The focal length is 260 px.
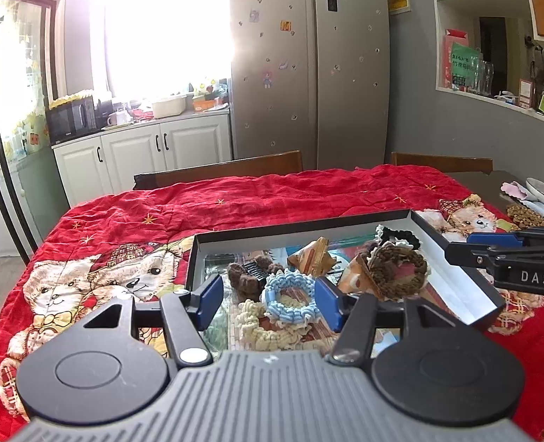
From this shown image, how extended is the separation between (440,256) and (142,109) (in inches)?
77.11

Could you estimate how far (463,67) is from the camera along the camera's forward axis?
31.87 inches

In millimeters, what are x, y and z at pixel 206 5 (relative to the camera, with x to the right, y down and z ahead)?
(-510, -1681, 1477)

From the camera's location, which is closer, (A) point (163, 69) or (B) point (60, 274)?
(B) point (60, 274)

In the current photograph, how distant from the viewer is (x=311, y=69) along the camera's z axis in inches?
46.39

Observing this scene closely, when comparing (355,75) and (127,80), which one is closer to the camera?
(355,75)

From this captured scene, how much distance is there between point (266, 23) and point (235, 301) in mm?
1294

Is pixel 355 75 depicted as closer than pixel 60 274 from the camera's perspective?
No

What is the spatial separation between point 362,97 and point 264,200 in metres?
1.182

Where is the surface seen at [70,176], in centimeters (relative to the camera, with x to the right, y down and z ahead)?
(-149.7, -32.4, 149.8)

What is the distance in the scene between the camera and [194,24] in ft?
5.073

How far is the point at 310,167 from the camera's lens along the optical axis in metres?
1.456

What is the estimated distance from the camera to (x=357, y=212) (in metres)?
0.435

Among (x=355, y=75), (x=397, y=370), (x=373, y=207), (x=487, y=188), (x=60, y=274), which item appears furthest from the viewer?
(x=355, y=75)

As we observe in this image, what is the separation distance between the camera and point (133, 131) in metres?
1.472

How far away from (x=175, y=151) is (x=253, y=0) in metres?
1.059

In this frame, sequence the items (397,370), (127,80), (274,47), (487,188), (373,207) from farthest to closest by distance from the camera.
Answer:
(127,80) > (274,47) > (487,188) > (373,207) > (397,370)

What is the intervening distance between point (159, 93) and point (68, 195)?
1.068 metres

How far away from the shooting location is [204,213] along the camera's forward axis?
439 mm

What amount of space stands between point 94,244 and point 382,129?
1.542m

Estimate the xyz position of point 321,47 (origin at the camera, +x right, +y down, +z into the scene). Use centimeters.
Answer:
(25.9, -90.0, 112.3)

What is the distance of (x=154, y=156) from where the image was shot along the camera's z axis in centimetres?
158.5

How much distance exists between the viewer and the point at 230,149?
166.1 cm
